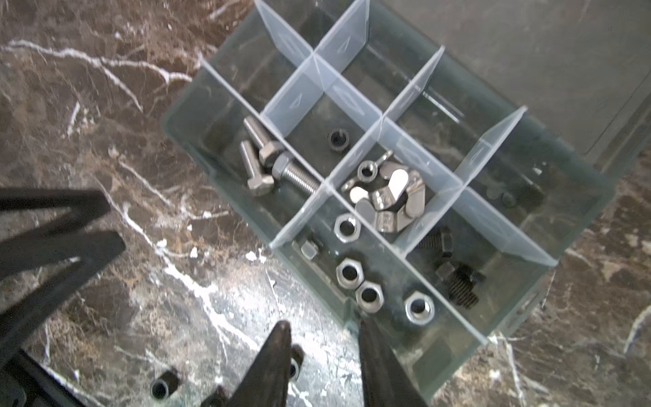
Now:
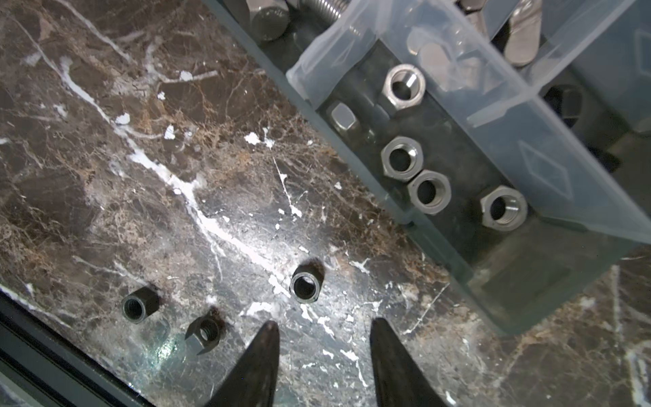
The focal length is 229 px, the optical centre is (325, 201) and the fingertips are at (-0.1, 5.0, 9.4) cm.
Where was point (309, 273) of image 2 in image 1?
[291, 357]
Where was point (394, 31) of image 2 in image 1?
[338, 196]
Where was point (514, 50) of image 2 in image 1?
[412, 206]
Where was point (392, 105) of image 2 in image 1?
[340, 240]
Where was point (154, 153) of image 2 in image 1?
[182, 266]
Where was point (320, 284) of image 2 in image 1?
[300, 365]
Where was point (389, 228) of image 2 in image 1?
[345, 321]
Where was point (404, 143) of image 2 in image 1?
[350, 263]
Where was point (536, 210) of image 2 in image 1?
[445, 306]
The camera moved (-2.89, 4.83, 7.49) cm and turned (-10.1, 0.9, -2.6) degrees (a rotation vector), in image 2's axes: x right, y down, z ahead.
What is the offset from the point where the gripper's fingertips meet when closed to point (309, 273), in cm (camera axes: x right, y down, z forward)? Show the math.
Match in image 1: (291, 357)
Lens distortion: small, but non-square pixels can throw off triangulation
Estimated depth ≈ 15.0 cm
Right of the camera ≈ -1.0 cm
Down from the camera ≈ 4.4 cm
Offset = (right, down, depth) - fingertips = (-1.0, 4.4, 15.0) - (-0.1, 5.0, 9.4) = (-0.9, -0.6, 5.6) cm
Would closing now pinch that exact spot? no
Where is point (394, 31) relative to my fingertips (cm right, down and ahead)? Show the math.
Match in image 1: (338, 196)
Lens distortion: small
Without the rotation = (338, 196) rotated by (10.1, -0.9, 2.6) degrees = (336, 156)
Parallax in y = 156 - 31 = 125 px
Pixels from centre = 156 - 201 = -45 px
Depth = (focal length · move down - pixels from centre · move ahead) / parallax = (229 · 4.83 - (-45) · 7.49) / 125 = (1106.07 - (-337.05)) / 125 = 1443.12 / 125 = 11.5 cm
Right of the camera ≈ 3.5 cm
Down from the camera ≈ -8.0 cm
Offset = (right, down, depth) - fingertips = (3.5, -8.0, 11.5) - (-0.1, 5.0, 9.4) = (3.6, -13.0, 2.1) cm
Would closing now pinch that exact spot? no
